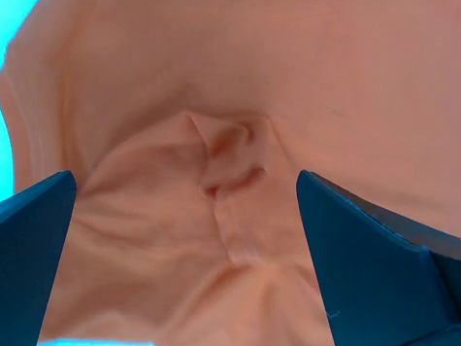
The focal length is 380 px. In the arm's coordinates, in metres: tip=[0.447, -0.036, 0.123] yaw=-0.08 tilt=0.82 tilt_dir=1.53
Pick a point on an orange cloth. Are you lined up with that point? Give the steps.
Orange cloth: at (217, 47)
Going straight down, the gripper lands at: (193, 150)
Error right in the picture ≈ 0.017 m
Error up in the picture ≈ 0.069 m
Picture right, in the arm's axes = (cos(yaw), sin(yaw)) = (cos(-0.08), sin(-0.08)) = (0.997, -0.080)
Picture up, in the arm's axes = (-sin(yaw), cos(yaw)) = (0.080, 0.997)
Move = error right × picture right + error up × picture up = 0.017 × (0.997, -0.080) + 0.069 × (0.080, 0.997) = (0.022, 0.067) m
New position = tip + move = (0.447, -0.036) + (0.022, 0.067) = (0.469, 0.031) m
Length of the move = √(0.022² + 0.067²) = 0.071 m
Lined up (within 0.02 m)? 0.071 ≥ 0.02, so no
